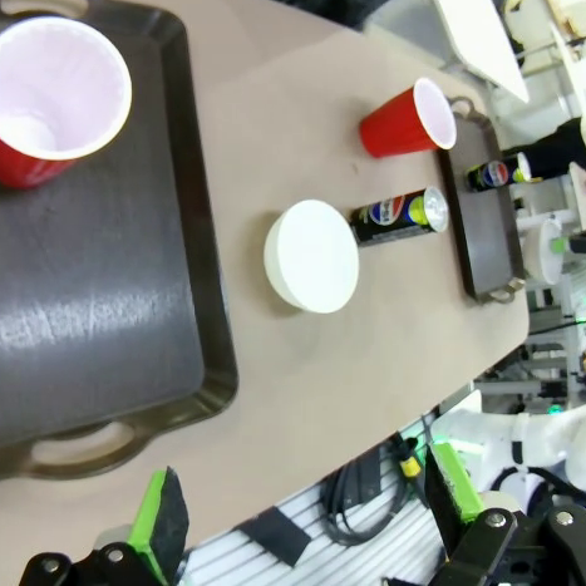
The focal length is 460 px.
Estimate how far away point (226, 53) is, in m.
0.46
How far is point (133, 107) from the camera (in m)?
0.38
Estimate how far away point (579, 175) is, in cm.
197.1
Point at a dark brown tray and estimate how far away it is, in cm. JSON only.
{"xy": [484, 218], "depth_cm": 86.0}
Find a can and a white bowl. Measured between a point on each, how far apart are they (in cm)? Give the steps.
Can: pixel (420, 212), depth ≈ 47.7 cm
White bowl: pixel (311, 247), depth ≈ 44.5 cm
Gap across the image ≈ 13.0 cm
Depth gap = 47.7 − 44.5 = 3.2 cm
Straight-line distance = √(gap across the image² + depth gap²) = √(13.0² + 3.2²) = 13.4 cm
